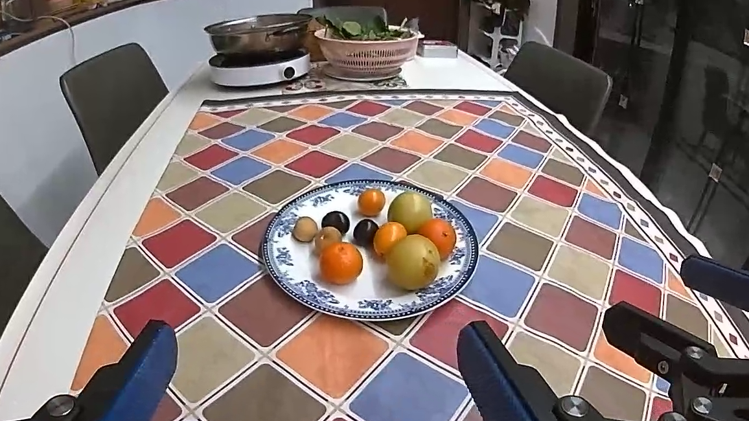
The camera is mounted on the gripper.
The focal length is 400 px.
[INFO] farther item, the small tan round fruit @ column 305, row 229 vs the plate @ column 370, row 299: The small tan round fruit
[INFO] grip width for the green fruit @ column 413, row 261: 4.7 cm
[INFO] the orange @ column 341, row 261 width (real): 3.9 cm
